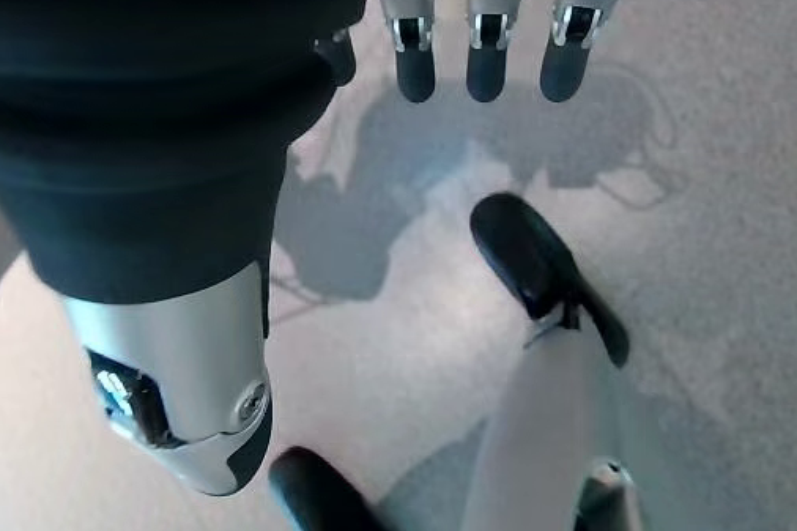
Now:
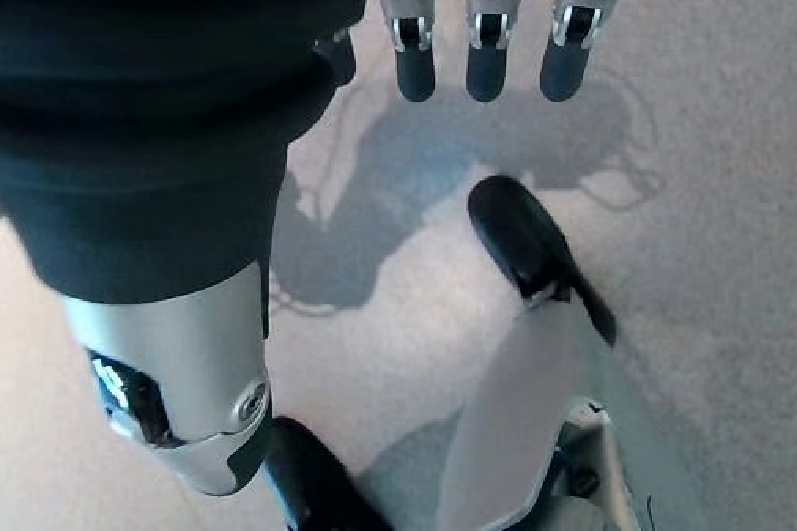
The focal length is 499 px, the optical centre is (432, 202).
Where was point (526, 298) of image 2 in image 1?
[535, 320]
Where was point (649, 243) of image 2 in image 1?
[657, 253]
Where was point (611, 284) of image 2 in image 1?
[622, 296]
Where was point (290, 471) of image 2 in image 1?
[307, 502]
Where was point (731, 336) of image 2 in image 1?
[748, 344]
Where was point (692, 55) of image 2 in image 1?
[689, 60]
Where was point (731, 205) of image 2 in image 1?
[739, 210]
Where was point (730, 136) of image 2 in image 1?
[733, 139]
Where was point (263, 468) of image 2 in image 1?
[281, 499]
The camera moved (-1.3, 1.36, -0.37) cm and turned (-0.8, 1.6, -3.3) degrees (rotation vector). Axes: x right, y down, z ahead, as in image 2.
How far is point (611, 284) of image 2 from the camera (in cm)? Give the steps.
Match in image 1: (622, 296)
Lens distortion: small
With the camera's turn undone = (622, 296) rotated by (0.8, -1.6, 3.3) degrees = (600, 298)
Parallax in y = 298 - 284 = 14 px
Pixels from centre = 298 - 202 = 96 px
Depth = (focal length · move down - pixels from centre · move ahead) / parallax = (499 · 1.36 - 96 · (-0.37)) / 14 = (678.64 - (-35.52)) / 14 = 714.16 / 14 = 51.0 cm
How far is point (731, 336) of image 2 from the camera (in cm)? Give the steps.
Match in image 1: (748, 344)
Lens distortion: small
With the camera's turn undone = (748, 344) rotated by (0.8, -1.6, 3.3) degrees = (719, 351)
Parallax in y = 351 - 336 = 15 px
Pixels from centre = 351 - 202 = 149 px
Depth = (focal length · move down - pixels from centre · move ahead) / parallax = (499 · 1.36 - 149 · (-0.37)) / 15 = (678.64 - (-55.13)) / 15 = 733.77 / 15 = 48.9 cm
